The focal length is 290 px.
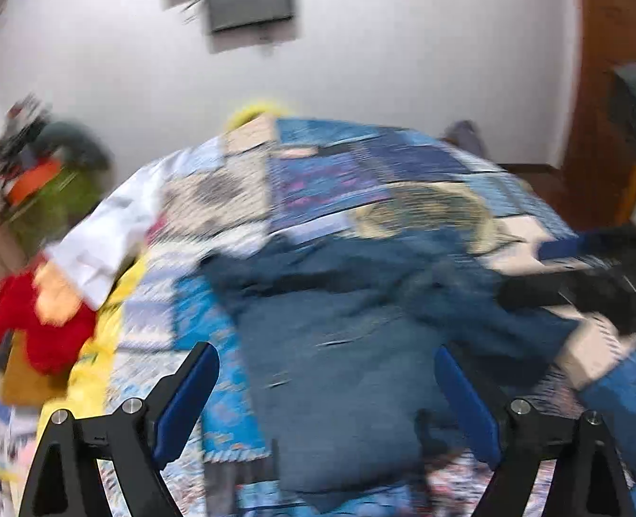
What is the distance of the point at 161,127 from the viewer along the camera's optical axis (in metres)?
1.24

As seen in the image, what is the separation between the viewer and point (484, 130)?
1514 mm

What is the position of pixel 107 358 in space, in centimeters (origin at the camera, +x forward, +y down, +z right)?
(28.4, 12.6, -27.0)

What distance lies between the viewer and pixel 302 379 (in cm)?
20.9

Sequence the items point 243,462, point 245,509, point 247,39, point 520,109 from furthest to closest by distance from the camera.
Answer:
point 520,109 → point 247,39 → point 243,462 → point 245,509

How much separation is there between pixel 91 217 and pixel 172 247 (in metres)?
0.30

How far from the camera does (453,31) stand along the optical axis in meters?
1.09

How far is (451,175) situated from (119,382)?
0.63 metres

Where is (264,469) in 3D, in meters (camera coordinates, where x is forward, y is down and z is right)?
(0.214, 0.194, -0.051)

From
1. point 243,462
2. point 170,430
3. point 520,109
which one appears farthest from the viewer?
point 520,109

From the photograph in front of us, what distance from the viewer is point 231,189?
56.8 cm

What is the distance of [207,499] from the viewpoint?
19.6cm

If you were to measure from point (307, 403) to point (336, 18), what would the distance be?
4.975 ft

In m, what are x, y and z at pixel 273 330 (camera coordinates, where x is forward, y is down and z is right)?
(0.262, 0.066, -0.041)

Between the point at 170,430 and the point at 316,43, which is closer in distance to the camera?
the point at 170,430

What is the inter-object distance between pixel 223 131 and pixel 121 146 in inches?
23.51

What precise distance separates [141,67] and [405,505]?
170.3 cm

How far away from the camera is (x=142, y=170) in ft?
2.22

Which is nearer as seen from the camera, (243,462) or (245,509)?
(245,509)

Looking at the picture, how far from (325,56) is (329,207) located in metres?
1.16

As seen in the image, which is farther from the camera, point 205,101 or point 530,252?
point 205,101

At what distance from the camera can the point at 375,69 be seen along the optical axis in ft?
4.06

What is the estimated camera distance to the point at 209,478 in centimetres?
21.2
